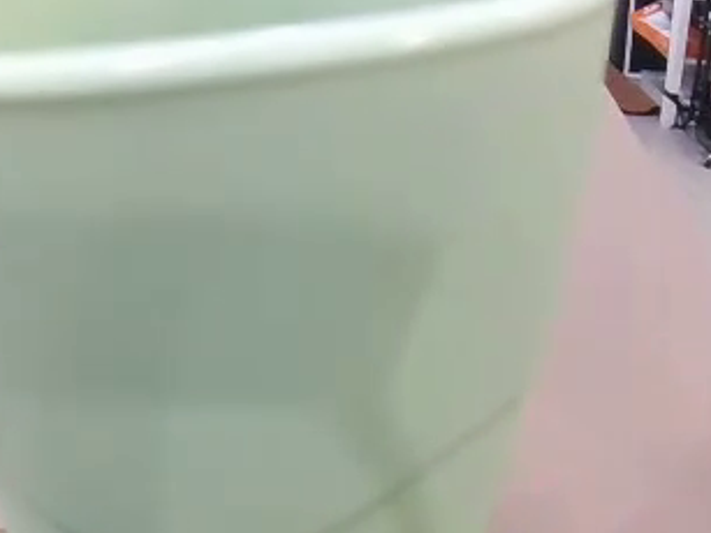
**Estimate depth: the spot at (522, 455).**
About 24 centimetres

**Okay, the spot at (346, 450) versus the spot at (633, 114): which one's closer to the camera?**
The spot at (346, 450)

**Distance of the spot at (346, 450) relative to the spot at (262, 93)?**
About 3 centimetres

